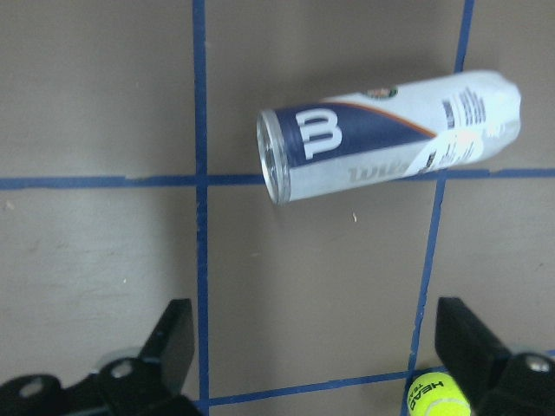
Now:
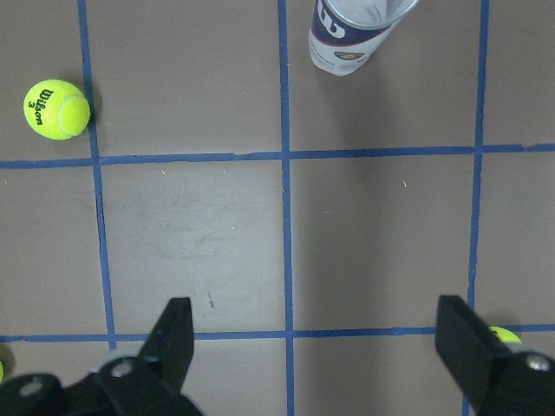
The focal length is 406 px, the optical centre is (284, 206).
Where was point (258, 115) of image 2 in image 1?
[160, 124]
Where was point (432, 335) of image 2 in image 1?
[372, 384]
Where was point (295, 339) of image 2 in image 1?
[211, 407]
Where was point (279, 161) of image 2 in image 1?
[193, 188]
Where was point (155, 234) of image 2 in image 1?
[1, 294]
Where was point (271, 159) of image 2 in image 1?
[181, 185]
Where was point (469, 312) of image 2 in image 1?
on the gripper
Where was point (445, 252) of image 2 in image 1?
[393, 295]
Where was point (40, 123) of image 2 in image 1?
out of view
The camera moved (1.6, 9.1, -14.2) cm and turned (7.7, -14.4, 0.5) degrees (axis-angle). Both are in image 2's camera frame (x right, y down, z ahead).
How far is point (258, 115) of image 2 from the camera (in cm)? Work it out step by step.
Match in image 1: (160, 124)
Lens distortion: small
Corrected for the turn = (160, 124) rotated by (-7.7, 14.4, -0.5) degrees = (267, 183)
Shift in y = 183 - 115 = 68 px
Pixels from centre = 183 - 206 = -23 px
Depth = (focal length · move down - pixels from centre · move ahead) / shift = (406 · 9.1 - (-23) · (-14.2)) / 68 = (3694.6 - 326.6) / 68 = 3368 / 68 = 49.5 cm
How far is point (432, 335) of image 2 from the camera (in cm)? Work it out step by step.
Match in image 1: (372, 384)
Lens distortion: small
Corrected for the turn = (372, 384) rotated by (-7.7, 14.4, -0.5) degrees = (502, 475)
Shift in y = 475 - 335 = 140 px
Pixels from centre = 475 - 206 = 269 px
Depth = (focal length · move down - pixels from centre · move ahead) / shift = (406 · 9.1 - 269 · (-14.2)) / 140 = (3694.6 - (-3819.8)) / 140 = 7514.4 / 140 = 53.7 cm
